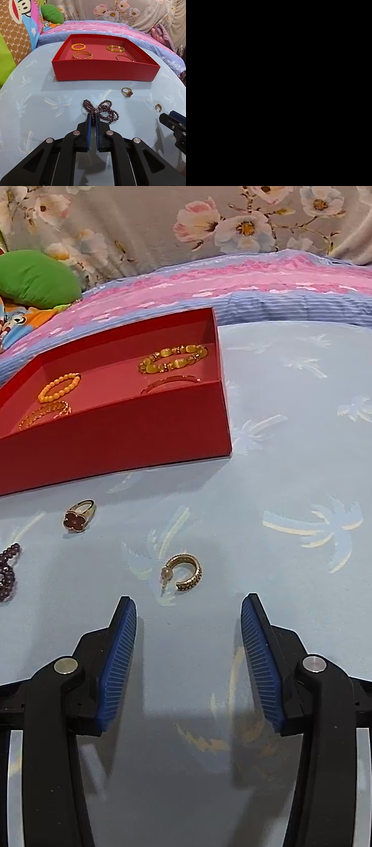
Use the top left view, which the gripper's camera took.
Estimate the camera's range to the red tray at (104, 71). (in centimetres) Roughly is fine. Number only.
17
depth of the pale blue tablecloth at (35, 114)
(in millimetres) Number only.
124
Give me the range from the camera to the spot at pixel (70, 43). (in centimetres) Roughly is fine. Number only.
29
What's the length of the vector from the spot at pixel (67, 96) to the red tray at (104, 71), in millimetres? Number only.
84
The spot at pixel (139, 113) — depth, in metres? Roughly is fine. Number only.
0.14
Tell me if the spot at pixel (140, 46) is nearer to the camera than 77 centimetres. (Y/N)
Y
